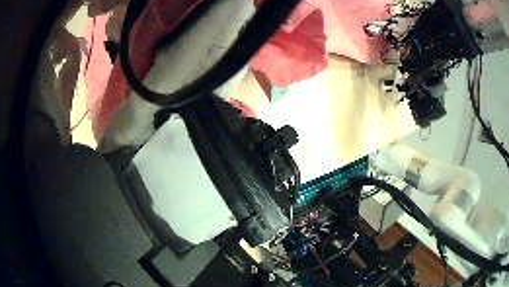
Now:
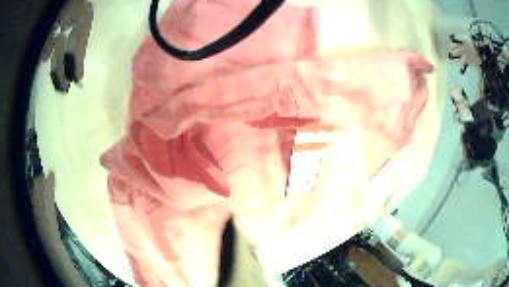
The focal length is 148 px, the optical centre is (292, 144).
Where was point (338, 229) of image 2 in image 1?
[325, 128]
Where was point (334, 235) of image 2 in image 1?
[322, 139]
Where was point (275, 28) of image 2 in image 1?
out of view
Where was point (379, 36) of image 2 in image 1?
out of view
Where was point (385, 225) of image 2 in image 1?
[396, 155]
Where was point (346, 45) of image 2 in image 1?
out of view
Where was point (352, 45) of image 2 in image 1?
out of view
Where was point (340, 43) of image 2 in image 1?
out of view
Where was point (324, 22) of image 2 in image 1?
out of view
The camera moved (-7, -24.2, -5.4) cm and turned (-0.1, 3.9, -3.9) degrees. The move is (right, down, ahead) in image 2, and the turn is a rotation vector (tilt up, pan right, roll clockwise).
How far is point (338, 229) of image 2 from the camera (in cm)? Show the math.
Same point in image 1: (325, 128)
Lens distortion: too large to triangulate
Estimated depth ≈ 33.2 cm
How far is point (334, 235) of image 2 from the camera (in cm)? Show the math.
Same point in image 1: (322, 139)
Lens distortion: too large to triangulate
Estimated depth ≈ 33.6 cm
